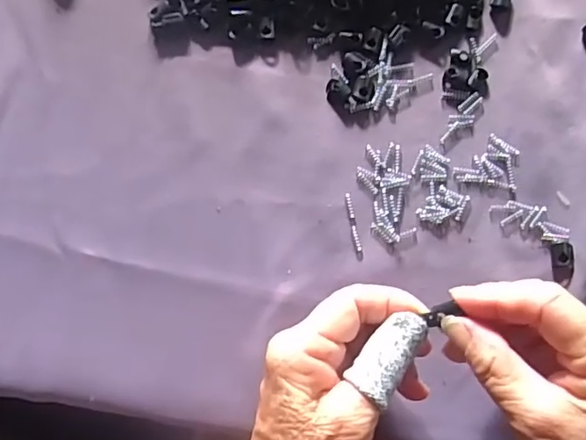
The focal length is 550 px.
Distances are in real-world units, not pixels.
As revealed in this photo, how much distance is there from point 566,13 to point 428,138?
0.121 meters

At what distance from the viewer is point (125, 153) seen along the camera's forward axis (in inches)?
13.68

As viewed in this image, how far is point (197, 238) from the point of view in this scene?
1.094 feet

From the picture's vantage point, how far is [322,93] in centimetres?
34.2

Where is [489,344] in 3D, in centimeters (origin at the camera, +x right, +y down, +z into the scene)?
(8.6, 5.5, 23.4)

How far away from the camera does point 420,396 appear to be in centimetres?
28.2

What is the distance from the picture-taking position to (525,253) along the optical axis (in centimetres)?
31.6

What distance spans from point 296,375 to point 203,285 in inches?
4.00

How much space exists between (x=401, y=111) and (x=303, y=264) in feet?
0.368

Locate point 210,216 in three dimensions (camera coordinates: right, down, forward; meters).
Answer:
(-0.049, -0.002, 0.336)

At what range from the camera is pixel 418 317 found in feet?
0.840

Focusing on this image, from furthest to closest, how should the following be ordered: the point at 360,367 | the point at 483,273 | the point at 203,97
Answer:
the point at 203,97 > the point at 483,273 > the point at 360,367

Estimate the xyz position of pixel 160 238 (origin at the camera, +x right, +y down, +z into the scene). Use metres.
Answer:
(-0.077, 0.011, 0.335)

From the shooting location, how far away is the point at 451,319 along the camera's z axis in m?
0.248

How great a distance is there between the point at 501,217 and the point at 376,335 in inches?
4.70

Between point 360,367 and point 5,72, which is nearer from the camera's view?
point 360,367

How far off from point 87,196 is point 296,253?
0.131m

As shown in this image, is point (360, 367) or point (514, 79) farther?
point (514, 79)

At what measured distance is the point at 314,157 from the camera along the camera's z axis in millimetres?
337

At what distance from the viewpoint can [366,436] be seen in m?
0.238

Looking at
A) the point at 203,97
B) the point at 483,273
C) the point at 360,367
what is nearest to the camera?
the point at 360,367

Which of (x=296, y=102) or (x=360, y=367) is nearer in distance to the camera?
(x=360, y=367)

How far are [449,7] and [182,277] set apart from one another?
0.756ft
